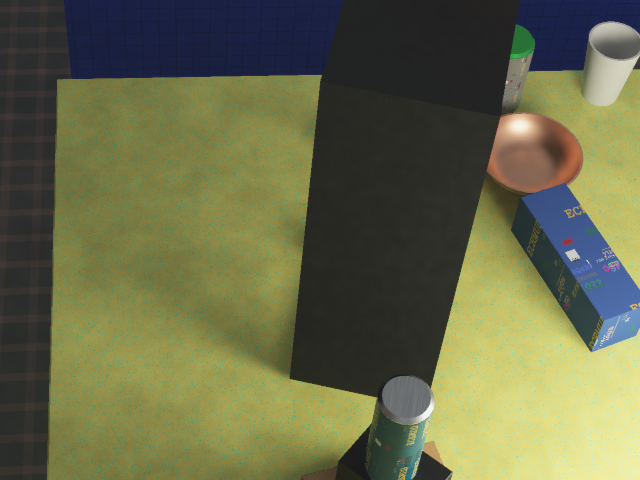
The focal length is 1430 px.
[INFO] the box at (x=578, y=266) distance from the cup at (x=608, y=61): 0.33m.
[INFO] depth of the cup at (x=608, y=61): 1.93m.
[INFO] distance from camera to the box at (x=578, y=266): 1.75m.
[INFO] farther target (the can at (x=398, y=428), the bowl at (x=533, y=153)): The bowl.
[INFO] further back: the point at (x=249, y=39) or the point at (x=254, y=89): The point at (x=249, y=39).
[INFO] point-to-point distance the can at (x=398, y=428)–the bowl at (x=533, y=153): 0.73m.
[INFO] the point at (x=11, y=295) to the point at (x=564, y=103) depth separation: 0.50m.
